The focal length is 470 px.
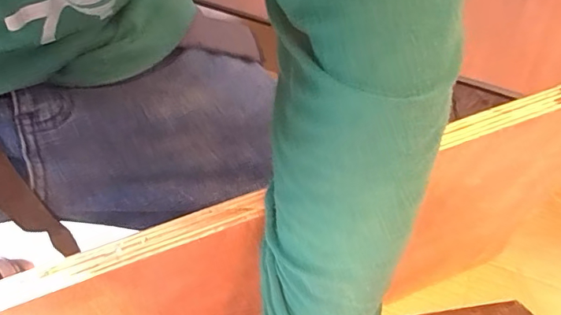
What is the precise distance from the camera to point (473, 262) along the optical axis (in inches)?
23.55

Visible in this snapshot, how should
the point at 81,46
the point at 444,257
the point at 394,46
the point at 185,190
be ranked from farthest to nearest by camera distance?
the point at 444,257
the point at 185,190
the point at 81,46
the point at 394,46

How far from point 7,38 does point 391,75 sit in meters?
0.210

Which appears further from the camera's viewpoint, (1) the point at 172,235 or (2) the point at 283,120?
(1) the point at 172,235

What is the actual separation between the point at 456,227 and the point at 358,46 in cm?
34.2

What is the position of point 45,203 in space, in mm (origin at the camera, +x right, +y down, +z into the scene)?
(-166, 32, 321)

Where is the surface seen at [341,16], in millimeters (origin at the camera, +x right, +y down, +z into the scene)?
(23, -54, 189)

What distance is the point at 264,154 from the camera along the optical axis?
416 mm

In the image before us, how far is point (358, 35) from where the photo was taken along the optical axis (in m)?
0.190

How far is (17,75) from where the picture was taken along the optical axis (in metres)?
0.287

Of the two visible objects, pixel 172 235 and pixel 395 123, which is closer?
pixel 395 123

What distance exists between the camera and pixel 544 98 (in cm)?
36.2

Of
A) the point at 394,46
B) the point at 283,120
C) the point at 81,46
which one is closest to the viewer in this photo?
the point at 394,46

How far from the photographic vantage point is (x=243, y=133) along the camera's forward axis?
0.404 m

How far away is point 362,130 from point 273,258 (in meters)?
0.117

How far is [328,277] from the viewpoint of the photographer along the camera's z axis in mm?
258

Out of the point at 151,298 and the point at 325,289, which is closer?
the point at 325,289

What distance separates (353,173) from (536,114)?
209 mm

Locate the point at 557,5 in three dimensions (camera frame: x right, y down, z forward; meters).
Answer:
(0.305, -0.165, 0.560)

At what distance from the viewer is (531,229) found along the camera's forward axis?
0.633m

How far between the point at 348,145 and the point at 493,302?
1.658 feet

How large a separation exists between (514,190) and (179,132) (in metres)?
0.316

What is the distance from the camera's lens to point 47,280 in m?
0.269
